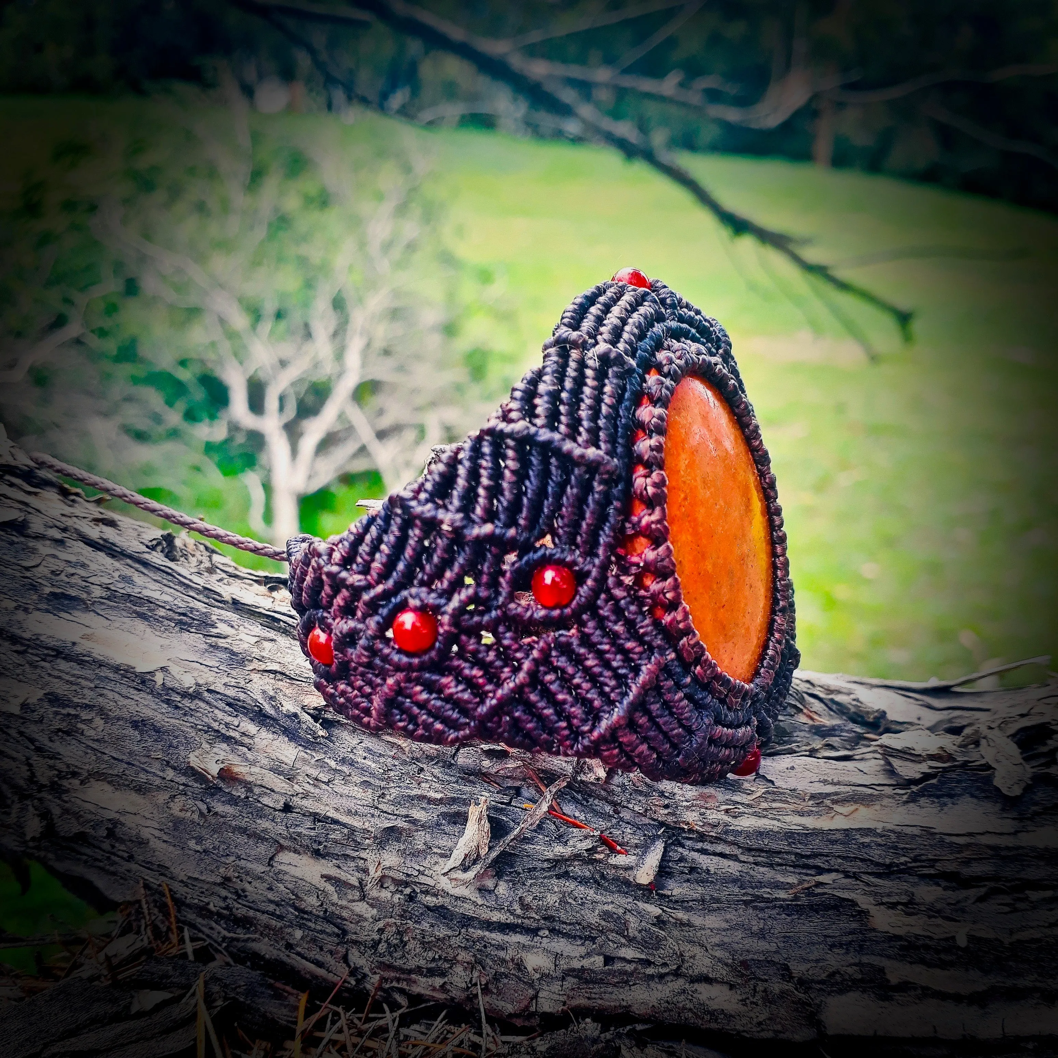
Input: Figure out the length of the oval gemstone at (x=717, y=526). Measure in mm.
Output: 38
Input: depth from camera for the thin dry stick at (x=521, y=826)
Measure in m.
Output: 0.132
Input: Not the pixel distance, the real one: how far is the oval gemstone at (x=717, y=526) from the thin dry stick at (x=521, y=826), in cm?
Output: 4.4
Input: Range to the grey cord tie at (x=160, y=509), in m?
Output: 0.150
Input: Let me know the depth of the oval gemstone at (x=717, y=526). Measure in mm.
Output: 134
